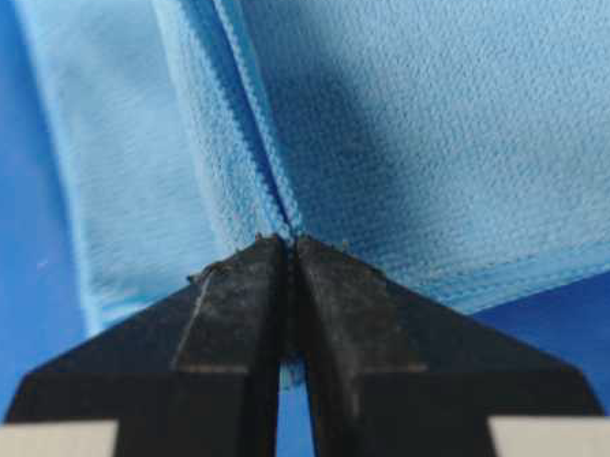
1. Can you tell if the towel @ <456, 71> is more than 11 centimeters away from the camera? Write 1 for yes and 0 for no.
1
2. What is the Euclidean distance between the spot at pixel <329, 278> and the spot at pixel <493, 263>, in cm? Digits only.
6.8
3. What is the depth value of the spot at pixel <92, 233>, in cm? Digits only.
20.1
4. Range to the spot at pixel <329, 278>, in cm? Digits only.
12.7
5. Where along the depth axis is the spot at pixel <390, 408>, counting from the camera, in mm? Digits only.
82
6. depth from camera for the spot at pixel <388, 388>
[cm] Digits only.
8.5
